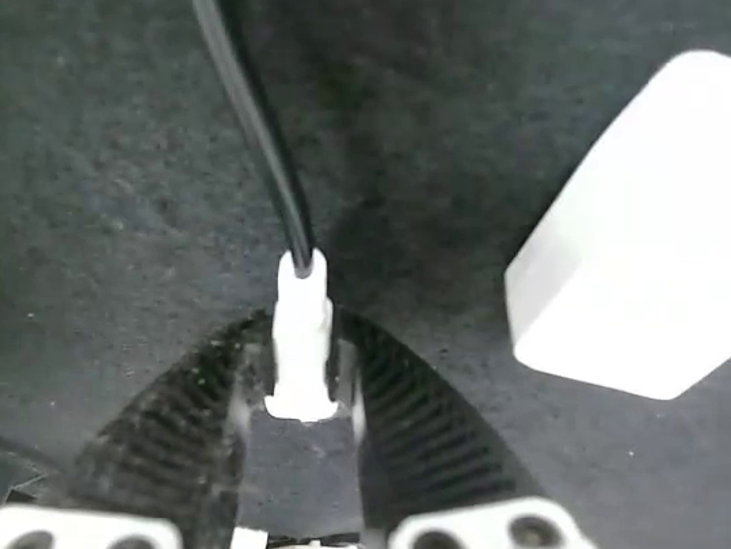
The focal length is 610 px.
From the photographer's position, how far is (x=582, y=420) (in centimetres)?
15.9

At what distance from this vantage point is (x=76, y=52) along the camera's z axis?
87 mm

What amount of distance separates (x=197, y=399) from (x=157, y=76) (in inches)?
2.03

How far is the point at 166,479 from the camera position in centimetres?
8.6

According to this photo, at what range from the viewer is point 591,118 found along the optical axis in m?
0.091

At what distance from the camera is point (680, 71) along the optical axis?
0.082m

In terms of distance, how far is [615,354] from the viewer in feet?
0.332

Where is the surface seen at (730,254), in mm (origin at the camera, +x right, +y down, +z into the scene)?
(47, -3, 83)

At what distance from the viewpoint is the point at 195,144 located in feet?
0.323

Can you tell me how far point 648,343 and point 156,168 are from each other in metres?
0.084

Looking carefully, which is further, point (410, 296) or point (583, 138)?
point (410, 296)

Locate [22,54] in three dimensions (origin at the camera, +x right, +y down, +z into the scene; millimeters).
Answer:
(-50, -32, 87)

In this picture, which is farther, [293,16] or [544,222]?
[544,222]

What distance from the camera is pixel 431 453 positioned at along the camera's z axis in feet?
0.305

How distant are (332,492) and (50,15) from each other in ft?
0.552

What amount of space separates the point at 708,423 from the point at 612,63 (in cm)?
10.8

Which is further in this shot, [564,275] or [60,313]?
[60,313]

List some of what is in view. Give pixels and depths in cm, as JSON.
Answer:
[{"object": "white outlet block", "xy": [650, 246], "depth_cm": 8.3}, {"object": "small white two-prong plug", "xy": [301, 334], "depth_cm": 11.5}]
